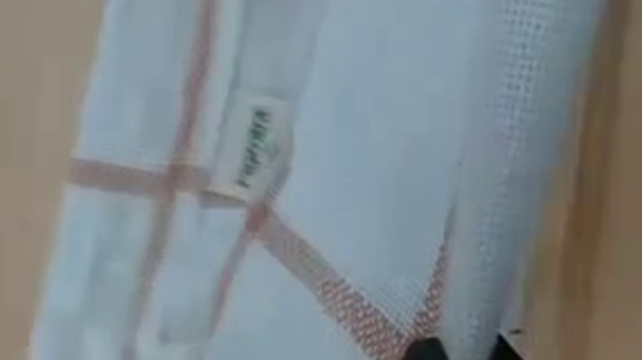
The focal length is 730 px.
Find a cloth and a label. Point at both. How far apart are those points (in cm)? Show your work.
Cloth: pixel (307, 68), depth ≈ 17.3 cm
Label: pixel (257, 124), depth ≈ 18.0 cm
Offset in the image plane ≈ 1.8 cm
Depth offset = 18.0 − 17.3 = 0.7 cm
Total distance = √(offset in the image plane² + depth offset²) = √(1.8² + 0.7²) = 1.9 cm
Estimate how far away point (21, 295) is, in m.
0.19
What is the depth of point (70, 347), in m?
0.19
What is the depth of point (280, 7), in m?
0.18
